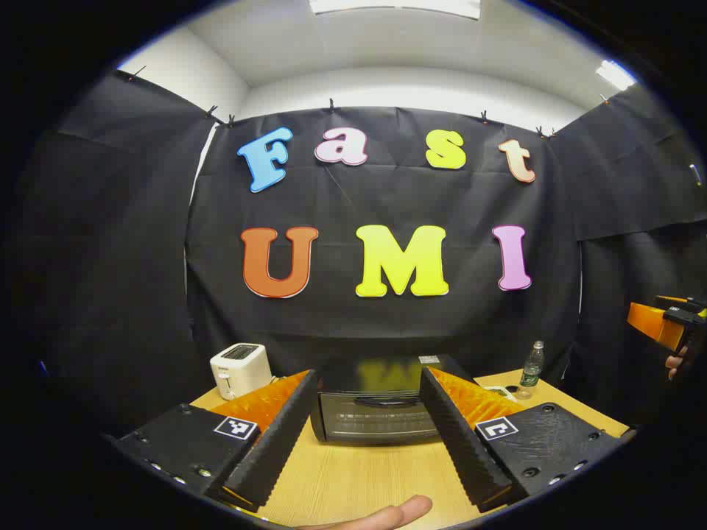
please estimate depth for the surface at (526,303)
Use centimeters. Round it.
About 74 cm from the camera.
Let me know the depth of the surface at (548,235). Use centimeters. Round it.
It's roughly 75 cm from the lens.
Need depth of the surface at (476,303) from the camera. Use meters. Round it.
Its depth is about 0.76 m.
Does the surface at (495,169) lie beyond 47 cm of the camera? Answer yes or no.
yes
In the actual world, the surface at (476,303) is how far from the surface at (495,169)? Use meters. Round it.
0.67 m
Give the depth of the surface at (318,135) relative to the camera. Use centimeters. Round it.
90 cm.
